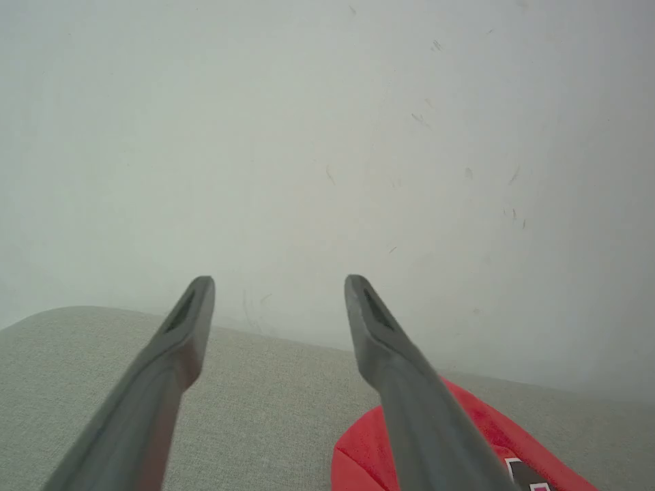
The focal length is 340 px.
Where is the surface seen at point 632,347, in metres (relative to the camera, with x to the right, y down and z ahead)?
(0.494, 0.165, 0.581)

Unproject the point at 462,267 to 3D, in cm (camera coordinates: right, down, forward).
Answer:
(20.8, 3.5, 55.2)

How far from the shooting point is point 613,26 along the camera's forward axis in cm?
44.4

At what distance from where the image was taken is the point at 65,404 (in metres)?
0.284

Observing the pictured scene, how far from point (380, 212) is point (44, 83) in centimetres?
58.0

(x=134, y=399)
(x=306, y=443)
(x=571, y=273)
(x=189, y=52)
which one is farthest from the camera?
(x=571, y=273)

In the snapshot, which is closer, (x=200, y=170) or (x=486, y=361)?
(x=200, y=170)

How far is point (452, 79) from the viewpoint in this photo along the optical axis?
470 mm

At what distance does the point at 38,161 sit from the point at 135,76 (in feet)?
0.785

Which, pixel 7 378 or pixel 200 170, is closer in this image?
pixel 7 378

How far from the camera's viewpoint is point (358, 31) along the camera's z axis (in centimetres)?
45.4

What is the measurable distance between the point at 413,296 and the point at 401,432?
52.3cm

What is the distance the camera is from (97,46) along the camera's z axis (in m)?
0.464

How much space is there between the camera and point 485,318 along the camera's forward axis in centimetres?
57.7

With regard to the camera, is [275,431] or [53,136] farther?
[53,136]

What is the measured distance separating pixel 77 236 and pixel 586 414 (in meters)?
0.794

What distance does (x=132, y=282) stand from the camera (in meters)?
0.587

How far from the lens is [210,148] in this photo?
0.509 m

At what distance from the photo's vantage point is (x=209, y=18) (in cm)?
45.1

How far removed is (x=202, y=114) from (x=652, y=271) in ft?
2.373

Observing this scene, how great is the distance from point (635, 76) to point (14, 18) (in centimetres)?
91.1

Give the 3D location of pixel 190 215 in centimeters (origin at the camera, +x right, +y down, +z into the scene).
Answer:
(-23.0, -5.0, 54.4)

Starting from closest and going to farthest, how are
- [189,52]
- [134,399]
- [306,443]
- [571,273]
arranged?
[134,399] < [306,443] < [189,52] < [571,273]
